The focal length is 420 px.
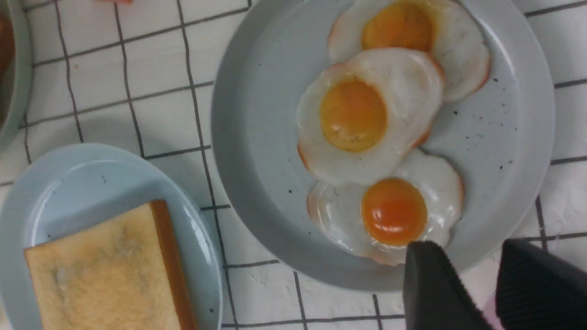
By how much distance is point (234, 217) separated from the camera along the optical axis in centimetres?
27.5

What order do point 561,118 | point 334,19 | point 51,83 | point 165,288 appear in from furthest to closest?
1. point 51,83
2. point 165,288
3. point 334,19
4. point 561,118

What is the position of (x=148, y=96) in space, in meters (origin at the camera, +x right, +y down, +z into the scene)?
(-0.105, -0.052, 0.286)

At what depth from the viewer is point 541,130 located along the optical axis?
21.2cm

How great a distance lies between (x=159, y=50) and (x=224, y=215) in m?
0.119

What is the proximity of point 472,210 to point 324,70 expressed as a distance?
4.49 inches

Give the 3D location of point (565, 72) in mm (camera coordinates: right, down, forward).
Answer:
(137, -52, 218)

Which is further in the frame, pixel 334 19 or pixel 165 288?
pixel 165 288

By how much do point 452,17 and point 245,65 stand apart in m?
0.122

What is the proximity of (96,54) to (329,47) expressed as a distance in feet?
0.556

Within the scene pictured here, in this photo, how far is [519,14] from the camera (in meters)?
0.206

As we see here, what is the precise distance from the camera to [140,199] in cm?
29.2

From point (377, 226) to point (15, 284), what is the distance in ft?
0.920

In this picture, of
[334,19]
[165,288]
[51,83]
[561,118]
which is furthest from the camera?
[51,83]

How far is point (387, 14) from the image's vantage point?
0.228 metres

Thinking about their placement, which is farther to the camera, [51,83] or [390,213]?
[51,83]

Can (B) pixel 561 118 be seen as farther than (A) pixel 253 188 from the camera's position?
No

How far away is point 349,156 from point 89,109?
194 mm

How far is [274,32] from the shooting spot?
0.254 meters

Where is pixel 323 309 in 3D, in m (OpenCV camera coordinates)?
(0.013, 0.086, 0.264)

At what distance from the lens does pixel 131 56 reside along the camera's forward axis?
28.7 centimetres

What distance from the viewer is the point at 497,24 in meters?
0.217

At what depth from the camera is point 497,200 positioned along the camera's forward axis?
0.228m
